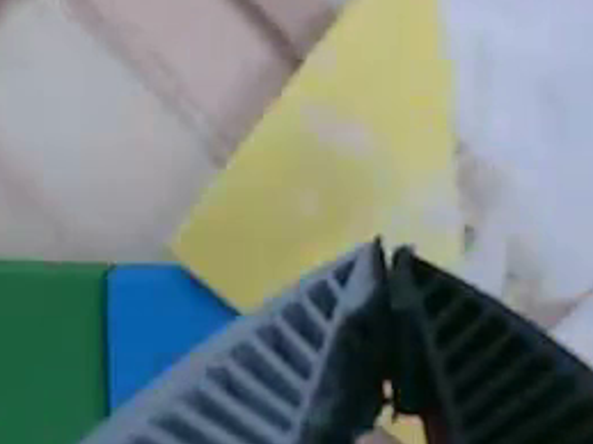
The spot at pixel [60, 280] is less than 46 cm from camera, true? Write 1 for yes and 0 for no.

1

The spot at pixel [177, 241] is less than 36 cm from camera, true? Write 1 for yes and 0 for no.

1

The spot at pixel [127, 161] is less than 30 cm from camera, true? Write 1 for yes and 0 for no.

1

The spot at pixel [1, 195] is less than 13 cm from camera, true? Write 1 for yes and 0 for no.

0

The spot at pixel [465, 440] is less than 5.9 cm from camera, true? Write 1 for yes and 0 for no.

0

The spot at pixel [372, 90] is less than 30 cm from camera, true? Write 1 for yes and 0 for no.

1

